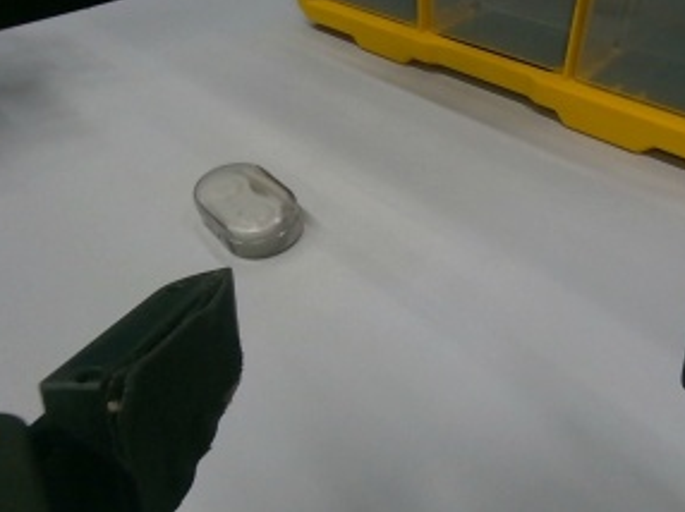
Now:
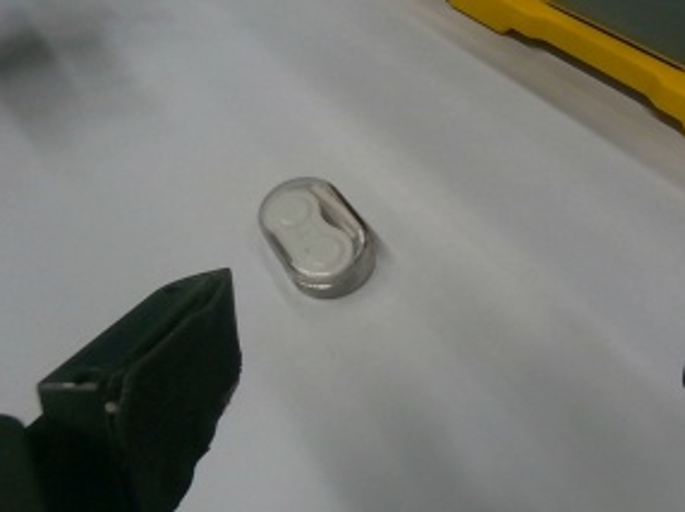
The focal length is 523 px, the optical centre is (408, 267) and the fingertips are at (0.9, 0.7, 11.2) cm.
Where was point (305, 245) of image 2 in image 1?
[237, 210]
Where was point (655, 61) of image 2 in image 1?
[527, 66]
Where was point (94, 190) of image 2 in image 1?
[33, 195]
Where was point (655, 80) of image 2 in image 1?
[530, 79]
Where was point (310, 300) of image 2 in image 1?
[242, 260]
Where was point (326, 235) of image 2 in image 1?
[257, 202]
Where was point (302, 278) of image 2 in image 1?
[235, 237]
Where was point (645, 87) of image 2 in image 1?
[523, 87]
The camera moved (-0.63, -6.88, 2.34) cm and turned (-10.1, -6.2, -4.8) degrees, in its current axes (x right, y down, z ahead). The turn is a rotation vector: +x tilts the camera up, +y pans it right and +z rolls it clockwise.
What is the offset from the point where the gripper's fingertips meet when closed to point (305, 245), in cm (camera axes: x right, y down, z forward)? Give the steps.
Match in image 1: (237, 210)
Lens distortion: small
Corrected for the turn = (237, 210) rotated by (10.1, 6.2, 4.8) degrees = (302, 105)
Shift in y = 105 - 245 = -140 px
Pixels from centre = 105 - 267 = -162 px
Depth = (focal length × move down - pixels from centre × move ahead) / shift = (523 × (-6.88) - (-162) × 2.34) / (-140) = (-3598.24 - (-379.08)) / (-140) = -3219.16 / (-140) = 23.0 cm
Right of the camera = (x - centre x) × depth / focal length = (305 - 408) × 23.0 / 523 = -4.5 cm
Down from the camera = (y - centre y) × depth / focal length = (245 - 267) × 23.0 / 523 = -1.0 cm
Offset = (right, down, depth) - fingertips = (-4.5, -1.0, 23.0) - (0.9, 0.7, 11.2) = (-5.4, -1.7, 11.8) cm
Between the fingers? no
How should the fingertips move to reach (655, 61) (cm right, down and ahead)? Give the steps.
Match in image 1: (527, 66)
Lens distortion: small
Corrected for the turn = (527, 66) rotated by (10.1, 6.2, 4.8) degrees = (625, -43)
Shift in y = -43 - 61 = -104 px
Pixels from centre = -43 - 267 = -310 px
Depth = (focal length × move down - pixels from centre × move ahead) / shift = (523 × (-6.88) - (-310) × 2.34) / (-104) = (-3598.24 - (-725.4)) / (-104) = -2872.84 / (-104) = 27.6 cm
Right of the camera ≈ 13.2 cm
Down from the camera ≈ -11.1 cm
Offset = (right, down, depth) - fingertips = (13.2, -11.1, 27.6) - (0.9, 0.7, 11.2) = (12.3, -11.8, 16.4) cm
Between the fingers? no
